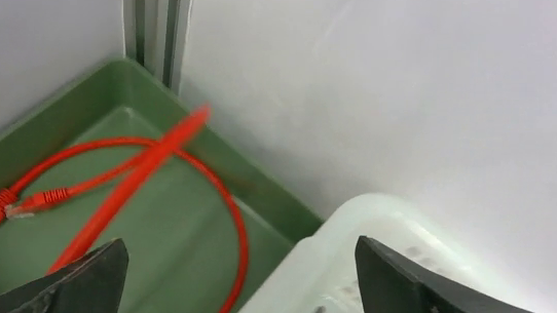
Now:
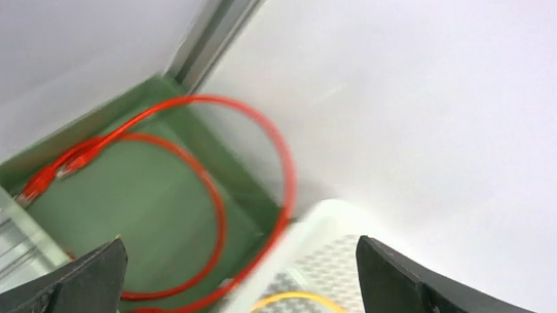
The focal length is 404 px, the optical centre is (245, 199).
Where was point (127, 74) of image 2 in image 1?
[42, 56]
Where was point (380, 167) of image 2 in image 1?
[440, 133]
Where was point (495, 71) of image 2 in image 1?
out of view
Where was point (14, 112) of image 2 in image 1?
out of view
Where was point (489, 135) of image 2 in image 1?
out of view
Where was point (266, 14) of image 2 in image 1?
out of view
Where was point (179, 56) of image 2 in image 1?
[129, 24]
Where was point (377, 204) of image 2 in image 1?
[448, 196]
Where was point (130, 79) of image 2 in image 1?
[55, 64]
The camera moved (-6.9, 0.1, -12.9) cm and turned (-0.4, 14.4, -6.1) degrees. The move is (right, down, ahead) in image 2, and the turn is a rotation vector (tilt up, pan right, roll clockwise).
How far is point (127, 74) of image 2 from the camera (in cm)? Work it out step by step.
In image 1: (42, 56)
Lens distortion: small
Corrected for the turn = (42, 56) rotated by (0.4, -14.4, 6.1) degrees = (-87, -4)
Disparity in x = -87 - 127 = -214 px
Pixels from centre = -87 - 245 = -332 px
Depth = (focal length * move right - pixels from centre * move ahead) / disparity = (404 * (-6.9) - (-332) * (-12.9)) / (-214) = (-2787.6 - 4282.8) / (-214) = -7070.4 / (-214) = 33.0 cm
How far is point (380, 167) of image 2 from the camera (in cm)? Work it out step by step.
In image 1: (440, 133)
Lens distortion: small
Corrected for the turn = (440, 133) rotated by (0.4, -14.4, 6.1) degrees = (332, 150)
Disparity in x = 332 - 380 = -48 px
Pixels from centre = 332 - 245 = 87 px
Depth = (focal length * move right - pixels from centre * move ahead) / disparity = (404 * (-6.9) - 87 * (-12.9)) / (-48) = (-2787.6 - (-1122.3)) / (-48) = -1665.3 / (-48) = 34.7 cm
